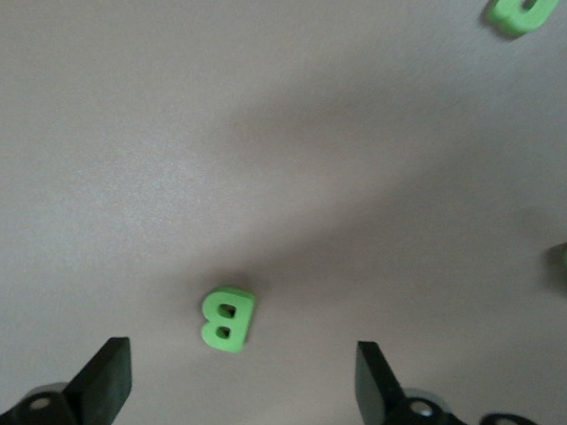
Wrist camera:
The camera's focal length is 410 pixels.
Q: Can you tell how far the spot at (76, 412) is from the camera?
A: About 11 cm from the camera.
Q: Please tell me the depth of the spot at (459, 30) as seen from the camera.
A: The spot at (459, 30) sits about 20 cm away.
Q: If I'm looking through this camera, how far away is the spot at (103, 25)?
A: The spot at (103, 25) sits about 19 cm away.
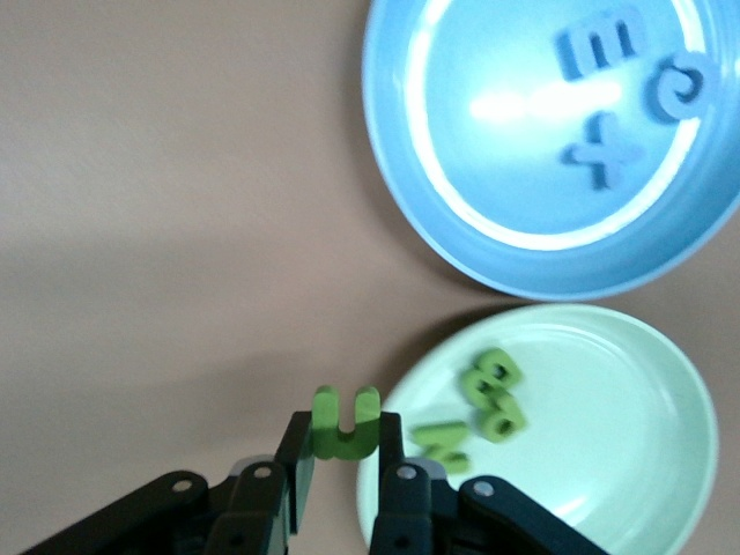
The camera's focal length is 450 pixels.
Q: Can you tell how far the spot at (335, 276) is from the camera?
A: About 23 cm from the camera.
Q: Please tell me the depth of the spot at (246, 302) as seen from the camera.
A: The spot at (246, 302) sits about 22 cm away.
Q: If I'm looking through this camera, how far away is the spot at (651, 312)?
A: The spot at (651, 312) sits about 25 cm away.
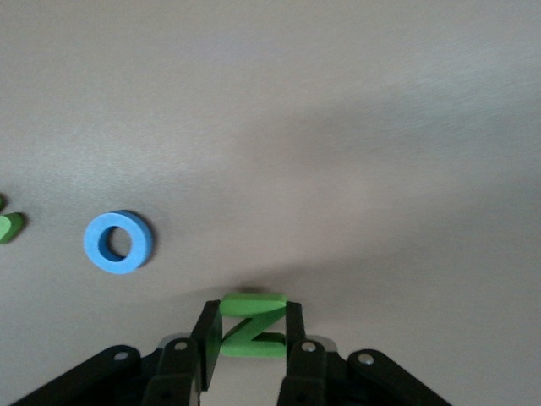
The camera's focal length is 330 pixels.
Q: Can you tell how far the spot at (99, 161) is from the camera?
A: About 16 cm from the camera.
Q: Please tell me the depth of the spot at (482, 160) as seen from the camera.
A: The spot at (482, 160) sits about 16 cm away.
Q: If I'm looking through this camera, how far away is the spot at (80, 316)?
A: The spot at (80, 316) sits about 18 cm away.
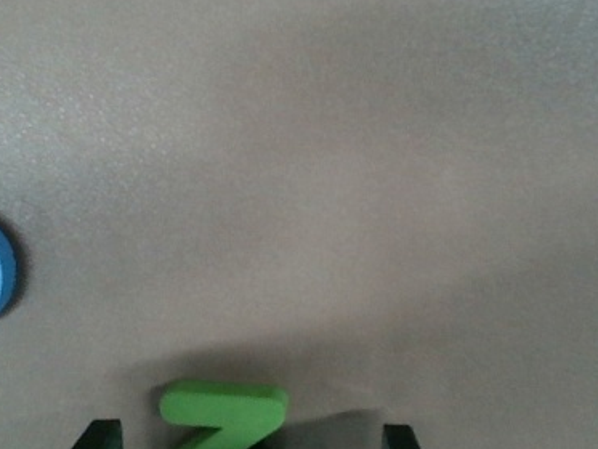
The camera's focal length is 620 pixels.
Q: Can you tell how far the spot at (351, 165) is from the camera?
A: About 15 cm from the camera.
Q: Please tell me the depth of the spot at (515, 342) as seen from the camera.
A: The spot at (515, 342) sits about 15 cm away.
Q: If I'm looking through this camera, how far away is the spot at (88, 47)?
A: The spot at (88, 47) sits about 14 cm away.
